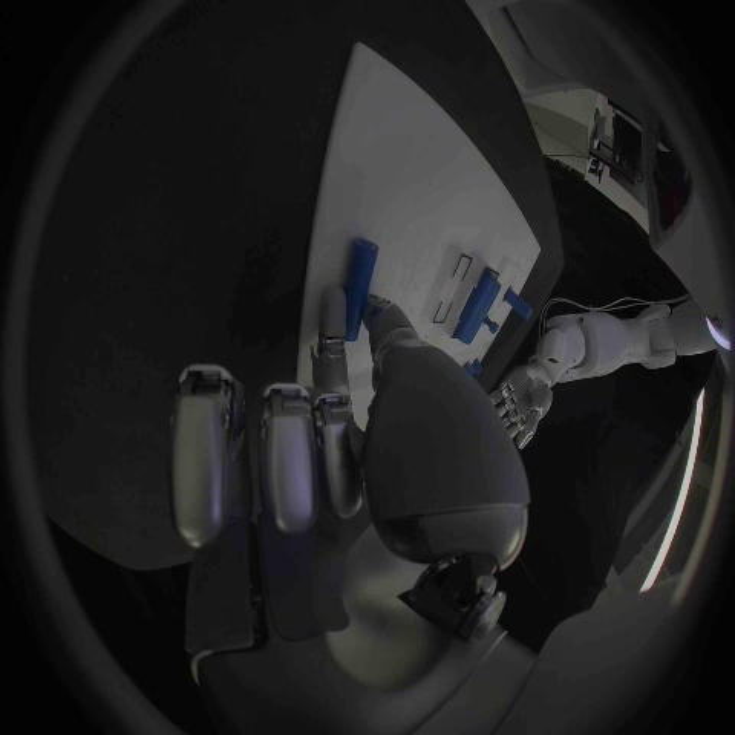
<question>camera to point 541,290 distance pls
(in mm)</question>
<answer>~403 millimeters.</answer>
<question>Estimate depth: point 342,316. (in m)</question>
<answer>~0.121 meters.</answer>
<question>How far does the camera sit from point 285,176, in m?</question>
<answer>~0.076 meters.</answer>
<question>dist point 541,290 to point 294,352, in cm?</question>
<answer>~59.6 centimeters.</answer>
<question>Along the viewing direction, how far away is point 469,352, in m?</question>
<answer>~0.301 meters.</answer>
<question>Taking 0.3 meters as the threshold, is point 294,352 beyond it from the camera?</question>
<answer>No.</answer>
